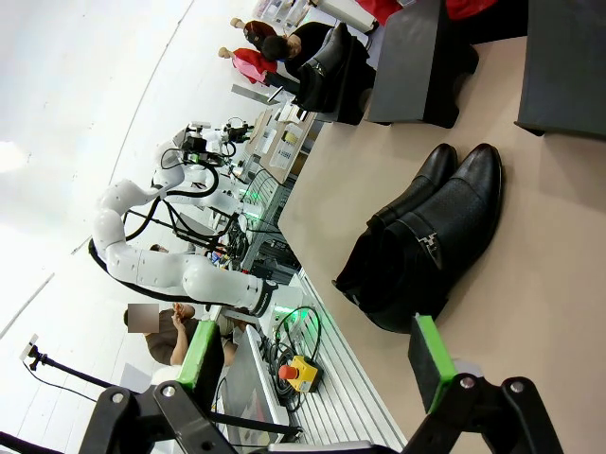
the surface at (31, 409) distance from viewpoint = 171.4 centimeters
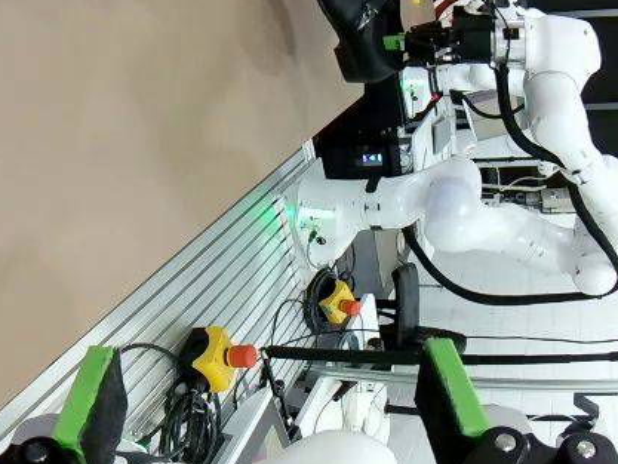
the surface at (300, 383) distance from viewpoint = 112.9 centimeters
